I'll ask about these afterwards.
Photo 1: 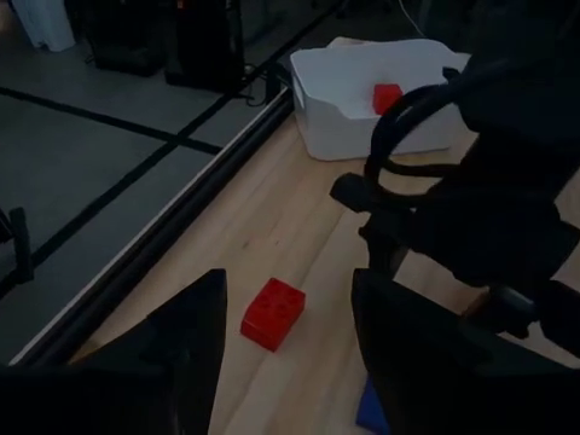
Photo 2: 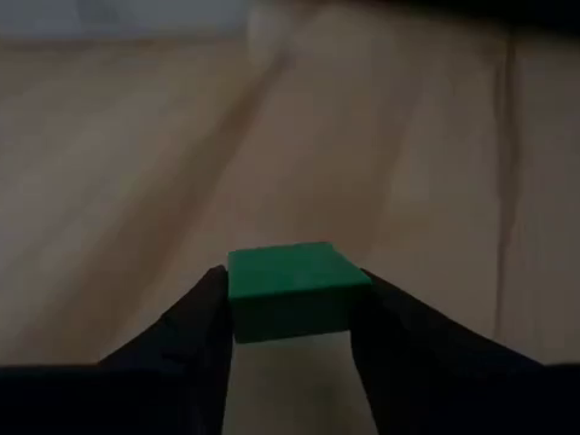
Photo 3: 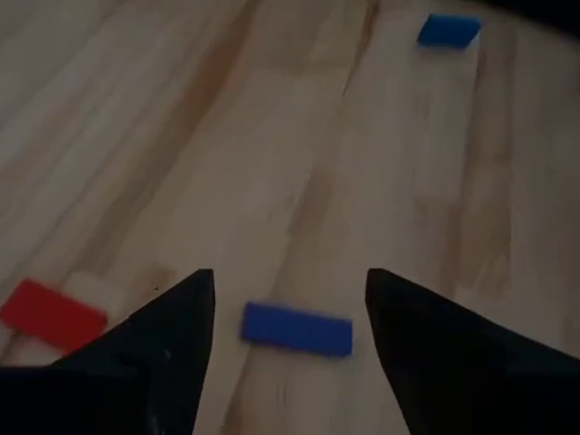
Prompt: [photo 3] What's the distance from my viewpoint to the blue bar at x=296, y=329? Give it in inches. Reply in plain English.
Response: Roughly 10.4 inches.

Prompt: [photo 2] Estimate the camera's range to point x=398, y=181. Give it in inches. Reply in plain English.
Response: About 7.2 inches.

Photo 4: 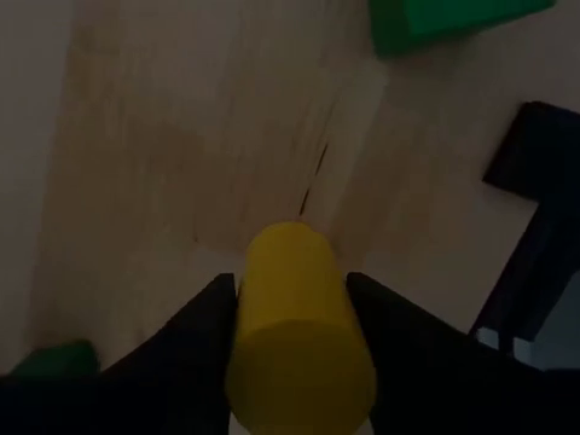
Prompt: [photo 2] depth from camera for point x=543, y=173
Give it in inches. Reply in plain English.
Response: That's 7.7 inches.

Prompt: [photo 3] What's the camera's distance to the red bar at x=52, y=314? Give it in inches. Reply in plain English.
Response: Estimated at 9.0 inches.

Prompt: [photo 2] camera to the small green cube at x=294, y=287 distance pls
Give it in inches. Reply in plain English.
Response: Around 3.4 inches.

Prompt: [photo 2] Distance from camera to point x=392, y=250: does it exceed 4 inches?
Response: yes

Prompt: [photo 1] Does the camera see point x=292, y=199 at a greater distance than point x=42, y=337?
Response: yes

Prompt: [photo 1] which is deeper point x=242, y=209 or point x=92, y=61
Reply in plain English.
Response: Point x=92, y=61 sits farther back.

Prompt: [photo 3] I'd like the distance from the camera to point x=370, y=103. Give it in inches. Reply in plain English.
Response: I'd say 16.2 inches.

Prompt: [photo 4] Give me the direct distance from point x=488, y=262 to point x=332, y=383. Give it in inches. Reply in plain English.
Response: I get 3.3 inches.

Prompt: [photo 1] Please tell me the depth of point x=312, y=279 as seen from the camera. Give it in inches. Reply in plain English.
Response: The camera is 13.4 inches from point x=312, y=279.

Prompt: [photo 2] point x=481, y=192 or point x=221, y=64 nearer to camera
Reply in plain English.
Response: Point x=481, y=192, by the look of it.

